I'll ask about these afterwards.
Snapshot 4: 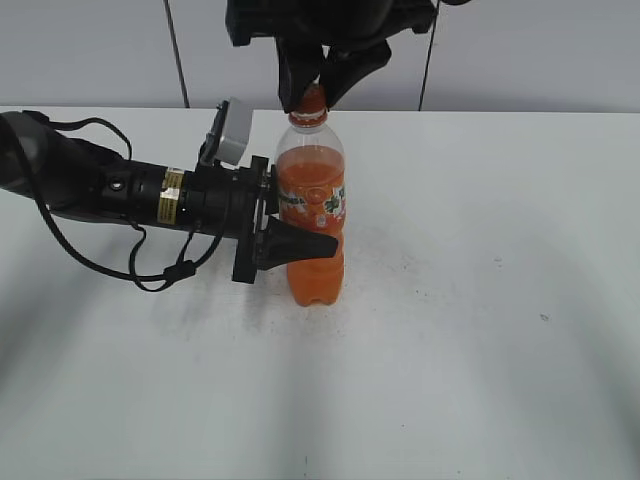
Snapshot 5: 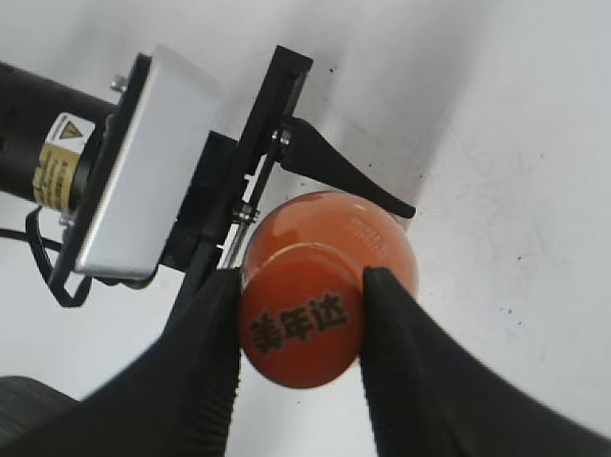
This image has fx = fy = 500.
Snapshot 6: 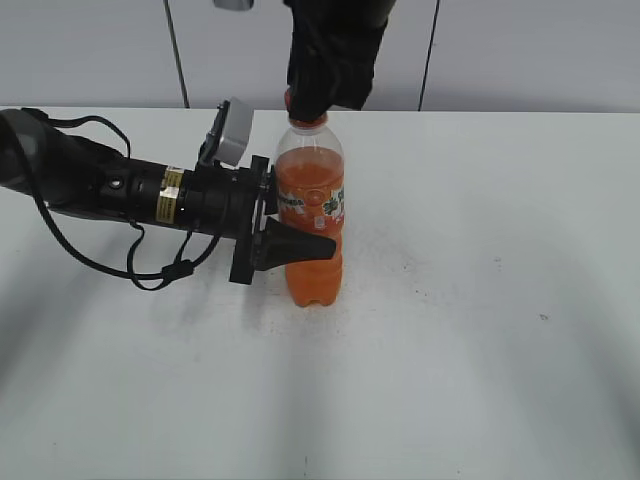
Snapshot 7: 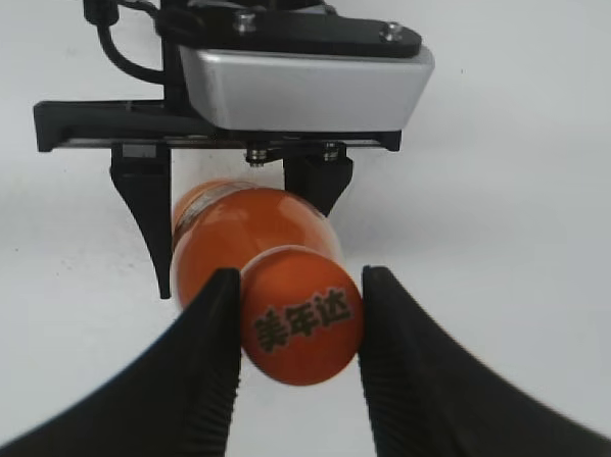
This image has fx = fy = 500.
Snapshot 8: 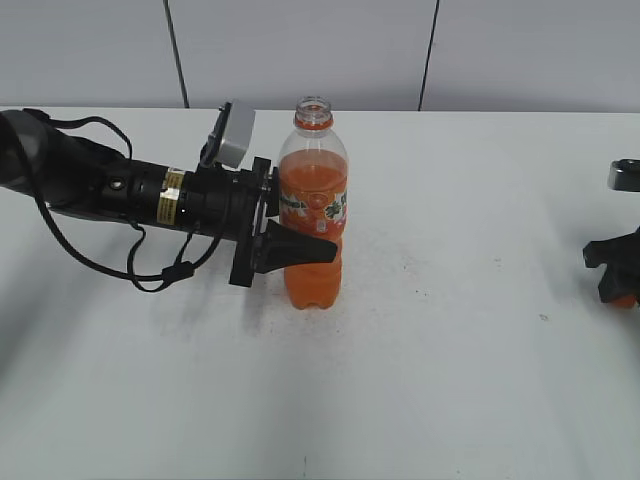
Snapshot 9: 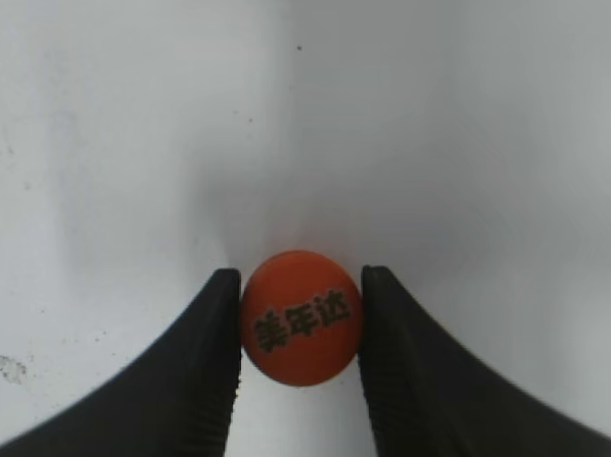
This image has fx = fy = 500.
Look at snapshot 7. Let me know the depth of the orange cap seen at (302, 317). About 11.0 cm.
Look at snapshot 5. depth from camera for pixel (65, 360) About 39.9 cm.
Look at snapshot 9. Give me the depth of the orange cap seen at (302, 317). About 11.3 cm.
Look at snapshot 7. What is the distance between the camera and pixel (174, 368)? About 7.9 cm.
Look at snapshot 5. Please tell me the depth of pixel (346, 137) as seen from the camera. About 33.9 cm.
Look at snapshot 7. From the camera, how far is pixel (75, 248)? About 32.4 cm.
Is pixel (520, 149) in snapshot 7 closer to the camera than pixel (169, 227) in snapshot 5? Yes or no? No.
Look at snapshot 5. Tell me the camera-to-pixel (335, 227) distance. About 17.4 cm.
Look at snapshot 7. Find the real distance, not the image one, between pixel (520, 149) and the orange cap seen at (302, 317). About 33.3 cm.
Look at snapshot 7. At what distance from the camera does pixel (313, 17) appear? About 15.1 cm.
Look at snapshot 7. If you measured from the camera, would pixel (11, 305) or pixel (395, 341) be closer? Pixel (395, 341).
